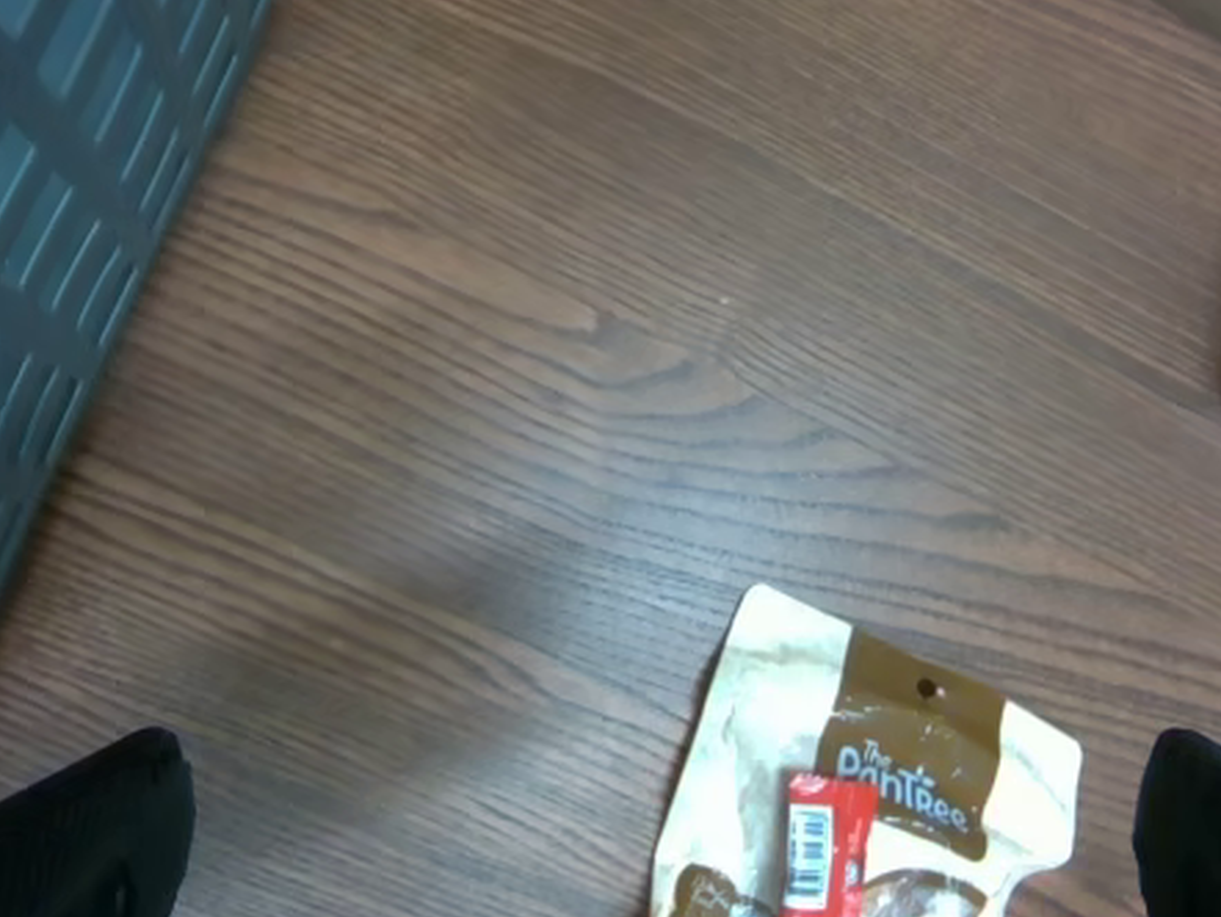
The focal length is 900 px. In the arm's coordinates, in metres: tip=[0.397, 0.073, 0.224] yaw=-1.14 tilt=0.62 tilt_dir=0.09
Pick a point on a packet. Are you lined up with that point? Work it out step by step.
Packet: pixel (827, 705)
Going straight down, the gripper lands at: (496, 635)
Gap right in the image ~ 0.118 m
Gap up in the image ~ -0.024 m
Image right, in the arm's axes = (cos(yaw), sin(yaw)) = (cos(-1.14), sin(-1.14)) = (0.418, -0.909)
Image up, in the arm's axes = (-sin(yaw), cos(yaw)) = (0.909, 0.418)
Move = gap right * image right + gap up * image up = 0.118 * (0.418, -0.909) + (-0.024) * (0.909, 0.418) = (0.028, -0.117) m
Goal = tip + move = (0.397, 0.073) + (0.028, -0.117) = (0.425, -0.044) m
Distance to move = sqrt(0.028**2 + (-0.117)**2) = 0.120 m
Lined up (within 0.02 m)? 0.120 >= 0.02, so no
